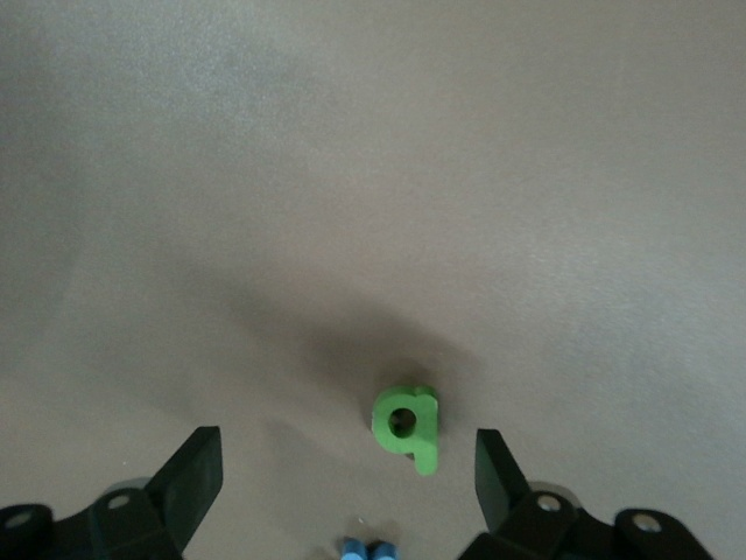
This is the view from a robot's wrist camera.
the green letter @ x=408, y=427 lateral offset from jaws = 2.2 cm right.
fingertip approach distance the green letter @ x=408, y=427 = 0.6 cm.
